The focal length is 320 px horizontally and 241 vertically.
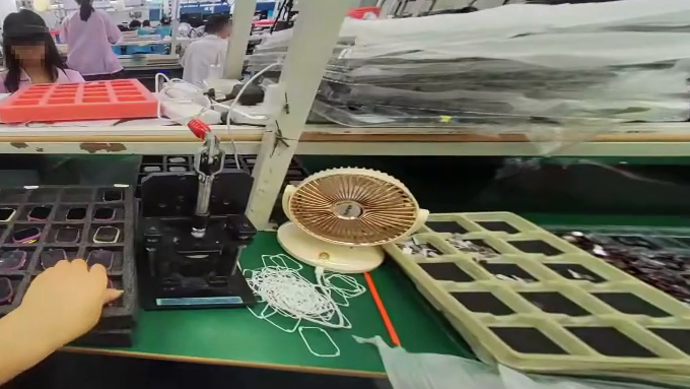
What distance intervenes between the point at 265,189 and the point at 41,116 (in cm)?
44.8

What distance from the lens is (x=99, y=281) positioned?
0.296 m

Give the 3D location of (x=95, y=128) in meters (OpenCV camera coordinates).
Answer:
(-0.366, -0.154, 0.468)

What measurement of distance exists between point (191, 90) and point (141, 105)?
0.542 ft

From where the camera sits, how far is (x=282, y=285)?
568 millimetres

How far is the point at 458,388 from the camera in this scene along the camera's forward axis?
0.523m

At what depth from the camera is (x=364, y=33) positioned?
45.9 cm

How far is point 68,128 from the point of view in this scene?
0.445m

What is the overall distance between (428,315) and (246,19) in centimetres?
78.6

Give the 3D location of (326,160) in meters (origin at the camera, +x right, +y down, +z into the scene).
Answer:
(-0.024, -0.110, 0.965)

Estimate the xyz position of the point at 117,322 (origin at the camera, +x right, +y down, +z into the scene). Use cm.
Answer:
(-22.6, 21.4, 34.3)

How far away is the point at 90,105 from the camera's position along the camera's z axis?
0.483 meters

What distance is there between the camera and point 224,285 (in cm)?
50.2

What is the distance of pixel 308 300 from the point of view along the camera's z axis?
555 mm

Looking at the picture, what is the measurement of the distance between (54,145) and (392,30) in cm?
49.9

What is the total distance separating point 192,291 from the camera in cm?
46.9
